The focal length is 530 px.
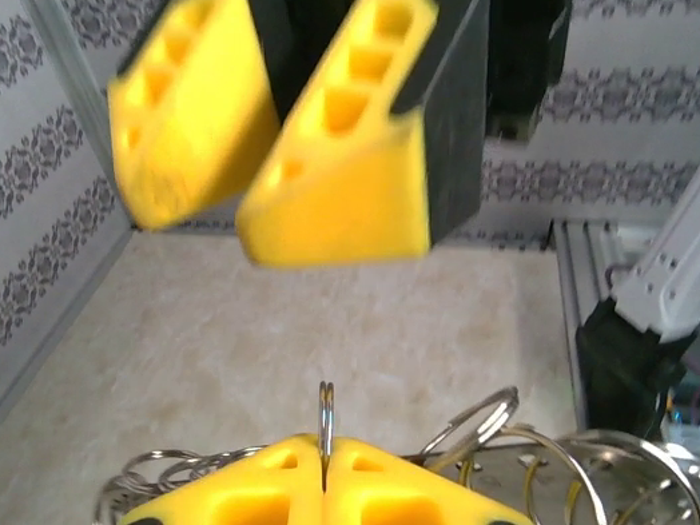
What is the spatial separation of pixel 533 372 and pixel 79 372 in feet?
1.972

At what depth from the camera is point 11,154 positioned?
2.330 feet

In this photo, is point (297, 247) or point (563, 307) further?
point (563, 307)

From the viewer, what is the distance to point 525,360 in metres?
0.653

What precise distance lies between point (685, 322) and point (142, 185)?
1.622ft

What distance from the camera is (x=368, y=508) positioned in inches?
2.79

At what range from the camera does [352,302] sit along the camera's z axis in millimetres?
754

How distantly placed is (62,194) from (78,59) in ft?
0.683

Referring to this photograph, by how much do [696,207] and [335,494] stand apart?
46.4 centimetres

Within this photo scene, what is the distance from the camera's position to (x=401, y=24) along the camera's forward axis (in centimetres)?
10.9

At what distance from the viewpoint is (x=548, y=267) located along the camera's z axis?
765 mm

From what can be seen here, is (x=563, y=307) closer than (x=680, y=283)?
No

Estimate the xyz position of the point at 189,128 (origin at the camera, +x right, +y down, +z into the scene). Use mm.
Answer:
(-39, -32, 124)

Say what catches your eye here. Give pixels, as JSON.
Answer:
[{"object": "thin silvery oval metal keyring", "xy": [325, 410]}]

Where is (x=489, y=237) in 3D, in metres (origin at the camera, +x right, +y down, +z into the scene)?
(0.228, -0.041, 0.878)

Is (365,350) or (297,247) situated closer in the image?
(297,247)

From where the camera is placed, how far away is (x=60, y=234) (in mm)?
808

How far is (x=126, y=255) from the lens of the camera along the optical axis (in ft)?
2.904
